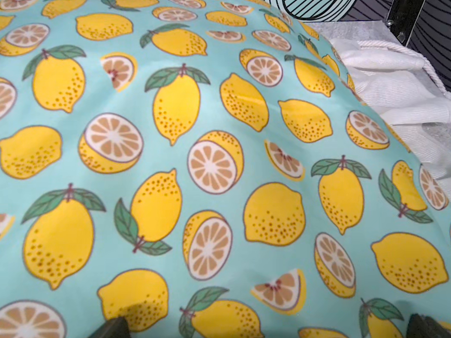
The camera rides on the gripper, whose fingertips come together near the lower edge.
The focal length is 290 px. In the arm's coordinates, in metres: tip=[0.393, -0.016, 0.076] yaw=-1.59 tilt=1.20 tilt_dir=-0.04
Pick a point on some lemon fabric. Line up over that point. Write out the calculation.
Lemon fabric: pixel (113, 148)
Going straight down, the gripper lands at: (257, 335)
Gap right in the image ≈ -0.057 m
Gap up in the image ≈ 0.052 m
Image right, in the arm's axes = (cos(yaw), sin(yaw)) = (cos(-1.59), sin(-1.59)) = (-0.019, -1.000)
Image up, in the arm's axes = (-sin(yaw), cos(yaw)) = (1.000, -0.019)
Move = gap right * image right + gap up * image up = -0.057 * (-0.019, -1.000) + 0.052 * (1.000, -0.019) = (0.053, 0.056) m
Target = tip + move = (0.393, -0.016) + (0.053, 0.056) = (0.446, 0.040) m
Length of the move = sqrt(0.053^2 + 0.056^2) = 0.077 m
Already lined up (within 0.02 m)? 0.077 >= 0.02, so no
